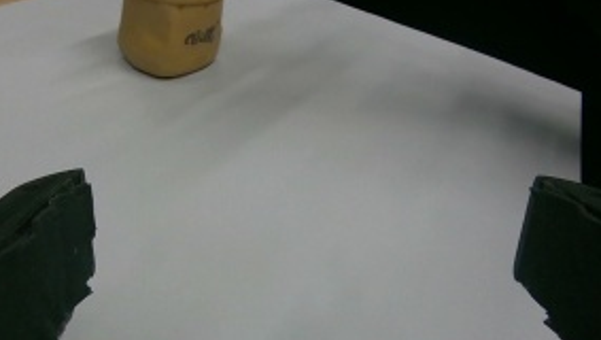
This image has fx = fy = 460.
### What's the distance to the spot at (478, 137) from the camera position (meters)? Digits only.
0.396

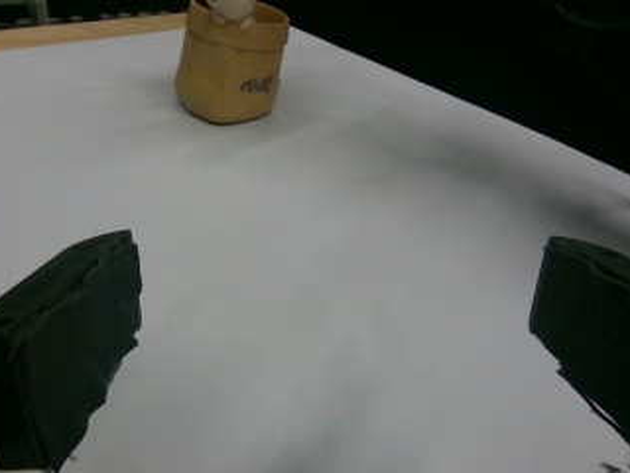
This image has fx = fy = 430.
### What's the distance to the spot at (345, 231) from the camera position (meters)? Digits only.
0.271

